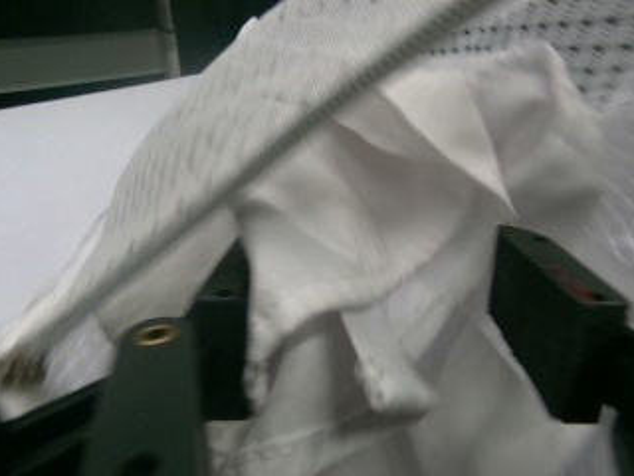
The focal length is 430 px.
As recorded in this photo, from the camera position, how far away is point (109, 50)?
56.22 inches

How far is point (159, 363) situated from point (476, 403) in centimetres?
13.8

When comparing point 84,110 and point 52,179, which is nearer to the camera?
point 52,179

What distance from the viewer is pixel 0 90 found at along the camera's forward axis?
1.312 meters

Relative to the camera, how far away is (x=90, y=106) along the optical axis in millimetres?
356

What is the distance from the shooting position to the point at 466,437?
154 mm

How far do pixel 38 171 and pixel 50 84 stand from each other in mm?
1342

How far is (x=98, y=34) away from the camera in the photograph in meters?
1.390

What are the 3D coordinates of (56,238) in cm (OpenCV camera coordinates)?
(-13.3, 0.0, 22.9)

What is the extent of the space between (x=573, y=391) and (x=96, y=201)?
0.256m

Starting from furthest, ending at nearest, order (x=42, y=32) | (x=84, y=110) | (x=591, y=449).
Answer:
(x=42, y=32) > (x=84, y=110) > (x=591, y=449)

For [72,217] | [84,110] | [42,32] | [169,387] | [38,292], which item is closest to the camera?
[169,387]

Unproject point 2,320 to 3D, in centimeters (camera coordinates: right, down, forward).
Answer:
(-13.0, 3.4, 18.8)

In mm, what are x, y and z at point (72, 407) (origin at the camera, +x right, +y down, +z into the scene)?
(-36, 25, 65)

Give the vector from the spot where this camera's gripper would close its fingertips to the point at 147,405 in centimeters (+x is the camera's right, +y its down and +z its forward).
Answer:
(-3.9, 1.4, -5.7)

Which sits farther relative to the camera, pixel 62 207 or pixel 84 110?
pixel 84 110

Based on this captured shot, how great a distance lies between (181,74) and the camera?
5.174 feet

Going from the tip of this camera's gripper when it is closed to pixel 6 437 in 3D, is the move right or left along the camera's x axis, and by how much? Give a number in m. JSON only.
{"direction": "left", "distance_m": 0.059}

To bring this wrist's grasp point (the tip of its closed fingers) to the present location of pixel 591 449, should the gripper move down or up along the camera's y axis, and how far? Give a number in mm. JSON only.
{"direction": "down", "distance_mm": 72}

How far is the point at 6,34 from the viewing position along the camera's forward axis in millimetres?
1262

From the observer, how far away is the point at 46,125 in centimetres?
32.5

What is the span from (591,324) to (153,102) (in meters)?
0.376

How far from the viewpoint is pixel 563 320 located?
0.232 ft

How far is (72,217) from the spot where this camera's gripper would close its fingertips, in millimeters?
201

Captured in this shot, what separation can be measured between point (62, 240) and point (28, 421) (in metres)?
0.190

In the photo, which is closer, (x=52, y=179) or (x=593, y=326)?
(x=593, y=326)

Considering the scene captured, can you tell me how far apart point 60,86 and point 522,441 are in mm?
1615
